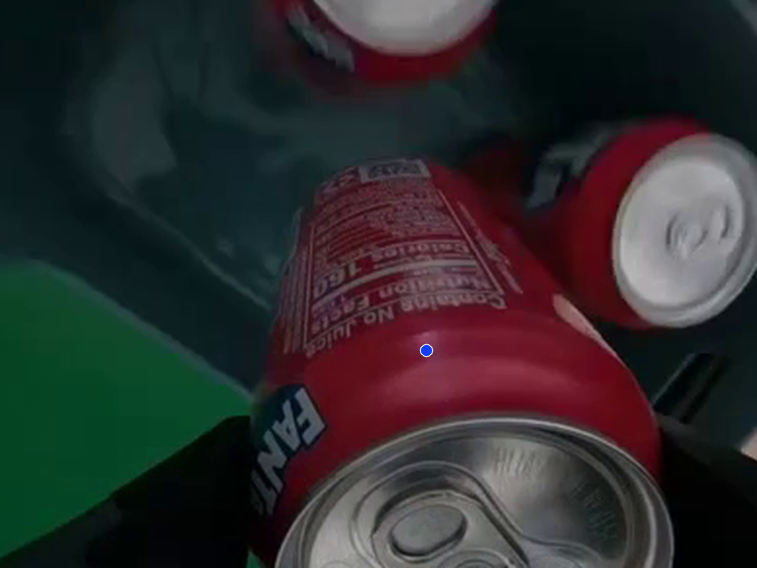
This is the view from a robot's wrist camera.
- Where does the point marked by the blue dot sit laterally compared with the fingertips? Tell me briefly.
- Around 4 mm left.
